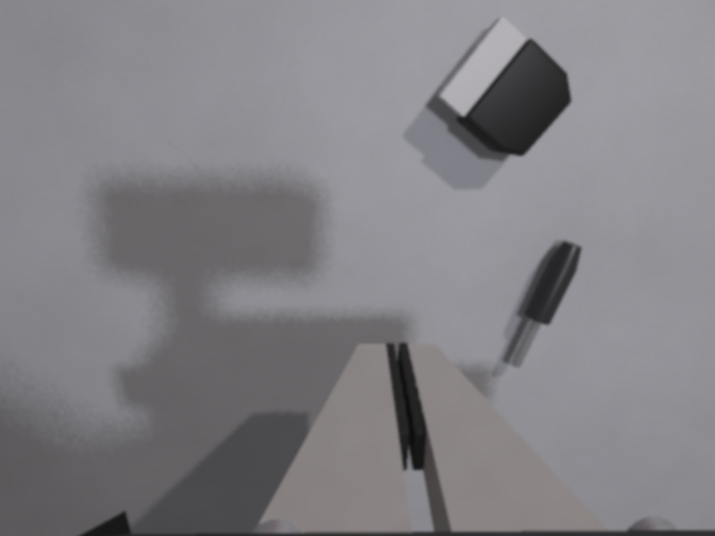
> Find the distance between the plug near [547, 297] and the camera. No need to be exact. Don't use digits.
thirteen centimetres
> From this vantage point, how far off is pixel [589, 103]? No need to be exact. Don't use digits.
twelve centimetres
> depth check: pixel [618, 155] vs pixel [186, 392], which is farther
pixel [186, 392]
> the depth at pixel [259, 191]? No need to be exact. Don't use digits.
thirteen centimetres
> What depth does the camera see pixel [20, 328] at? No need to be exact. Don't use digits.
fourteen centimetres
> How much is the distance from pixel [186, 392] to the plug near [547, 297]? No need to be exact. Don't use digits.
twelve centimetres
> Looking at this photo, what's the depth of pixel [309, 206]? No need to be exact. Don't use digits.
thirteen centimetres
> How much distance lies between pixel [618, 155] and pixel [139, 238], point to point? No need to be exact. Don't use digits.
fourteen centimetres
